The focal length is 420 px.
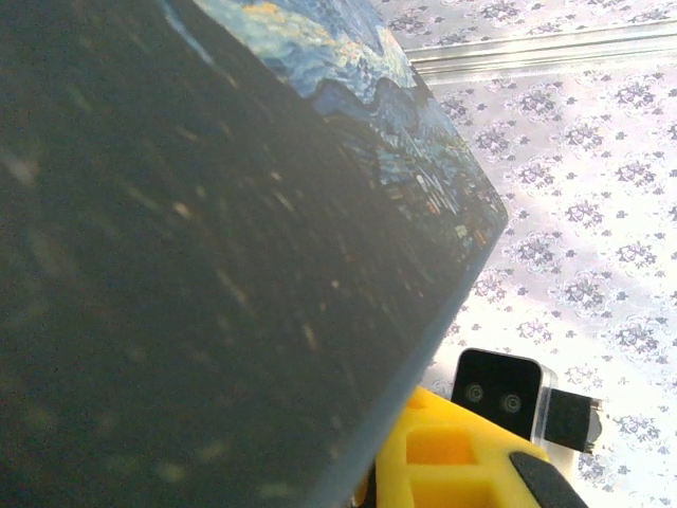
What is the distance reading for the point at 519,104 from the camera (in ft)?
2.04

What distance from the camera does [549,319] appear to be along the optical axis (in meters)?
0.57

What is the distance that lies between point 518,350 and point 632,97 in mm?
388

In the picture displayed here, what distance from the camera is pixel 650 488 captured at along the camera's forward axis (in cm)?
50.2

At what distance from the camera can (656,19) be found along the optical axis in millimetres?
529

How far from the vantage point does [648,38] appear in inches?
21.94

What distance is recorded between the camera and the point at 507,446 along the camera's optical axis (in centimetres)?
6.0

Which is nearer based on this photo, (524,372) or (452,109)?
(524,372)

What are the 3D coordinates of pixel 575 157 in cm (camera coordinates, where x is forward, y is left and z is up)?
(58.7, -34.2, 13.8)

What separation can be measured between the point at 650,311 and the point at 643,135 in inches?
9.43

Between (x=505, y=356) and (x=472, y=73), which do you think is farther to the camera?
(x=472, y=73)

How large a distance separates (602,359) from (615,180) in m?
0.24

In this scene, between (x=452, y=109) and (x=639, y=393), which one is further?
(x=452, y=109)

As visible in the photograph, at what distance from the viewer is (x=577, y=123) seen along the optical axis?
1.946ft

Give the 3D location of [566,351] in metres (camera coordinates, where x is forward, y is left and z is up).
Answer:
(0.553, -0.310, -0.131)

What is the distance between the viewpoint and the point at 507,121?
2.051ft

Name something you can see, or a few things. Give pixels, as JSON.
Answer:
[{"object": "box", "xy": [213, 255]}]

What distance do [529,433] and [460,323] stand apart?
452mm
